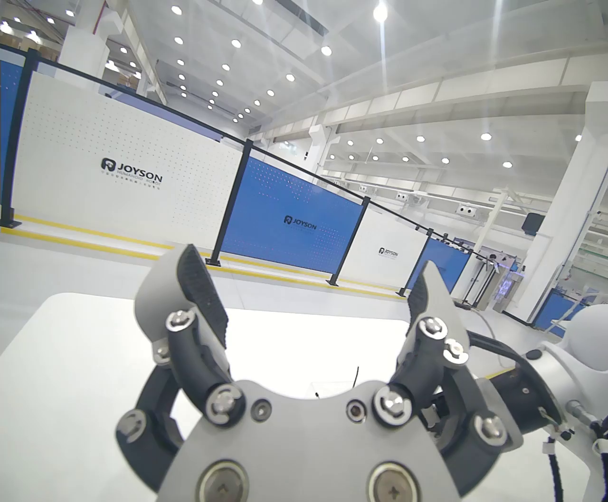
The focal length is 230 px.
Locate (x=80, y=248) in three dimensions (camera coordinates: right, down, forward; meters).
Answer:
(-1.719, -0.021, 1.617)

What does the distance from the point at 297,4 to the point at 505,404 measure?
5.726 meters

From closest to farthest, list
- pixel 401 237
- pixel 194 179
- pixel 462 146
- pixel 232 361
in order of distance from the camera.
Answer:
pixel 232 361 → pixel 194 179 → pixel 401 237 → pixel 462 146

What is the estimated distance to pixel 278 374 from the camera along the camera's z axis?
1.275 ft

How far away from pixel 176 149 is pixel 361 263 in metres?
2.268

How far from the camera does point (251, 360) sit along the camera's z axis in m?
0.400

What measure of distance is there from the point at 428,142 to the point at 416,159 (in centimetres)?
74.7

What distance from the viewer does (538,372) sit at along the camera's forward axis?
0.636ft

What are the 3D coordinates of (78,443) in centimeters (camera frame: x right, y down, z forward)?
(-22.4, 18.6, 19.4)

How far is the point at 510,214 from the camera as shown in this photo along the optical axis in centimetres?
478.4

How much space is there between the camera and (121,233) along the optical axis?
179.4 cm

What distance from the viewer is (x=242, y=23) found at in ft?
13.980

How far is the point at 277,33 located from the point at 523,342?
6898 mm

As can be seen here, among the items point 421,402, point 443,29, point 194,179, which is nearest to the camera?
point 421,402

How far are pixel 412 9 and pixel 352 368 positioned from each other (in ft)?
17.245

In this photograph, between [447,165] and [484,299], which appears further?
[447,165]

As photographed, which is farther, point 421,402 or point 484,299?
point 484,299

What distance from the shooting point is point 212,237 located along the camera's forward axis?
2066 millimetres

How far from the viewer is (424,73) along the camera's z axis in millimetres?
4264

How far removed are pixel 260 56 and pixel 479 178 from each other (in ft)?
18.883

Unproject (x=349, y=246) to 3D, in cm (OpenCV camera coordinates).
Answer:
(48.2, -5.6, 270.2)

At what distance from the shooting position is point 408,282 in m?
3.324

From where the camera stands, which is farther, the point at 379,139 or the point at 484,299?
the point at 379,139
